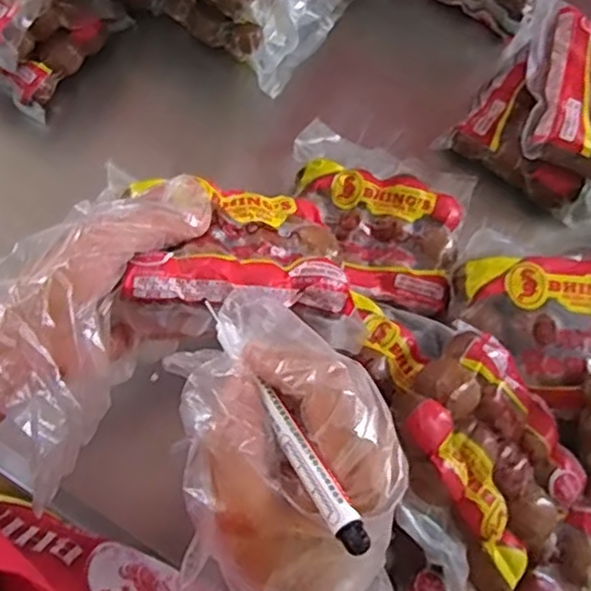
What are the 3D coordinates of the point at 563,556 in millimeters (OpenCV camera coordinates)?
(157, 155, 455)

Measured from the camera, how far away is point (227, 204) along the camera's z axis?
0.379m

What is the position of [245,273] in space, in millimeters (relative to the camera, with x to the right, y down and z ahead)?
(-27, -12, 331)

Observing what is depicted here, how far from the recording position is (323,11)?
1.866 ft

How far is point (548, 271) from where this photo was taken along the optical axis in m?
0.464

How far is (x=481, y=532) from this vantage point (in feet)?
1.317

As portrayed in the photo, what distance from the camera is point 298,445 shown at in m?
0.267

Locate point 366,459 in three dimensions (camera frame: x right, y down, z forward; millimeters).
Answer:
(24, 59, 262)

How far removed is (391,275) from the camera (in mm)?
491

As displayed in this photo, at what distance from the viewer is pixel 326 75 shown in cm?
56.3

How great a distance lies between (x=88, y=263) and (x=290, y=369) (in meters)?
0.105

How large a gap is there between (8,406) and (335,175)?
0.319 metres

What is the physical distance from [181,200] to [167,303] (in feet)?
0.196

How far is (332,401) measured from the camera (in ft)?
0.856

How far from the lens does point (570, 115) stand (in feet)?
1.658

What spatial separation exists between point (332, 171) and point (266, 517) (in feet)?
1.000
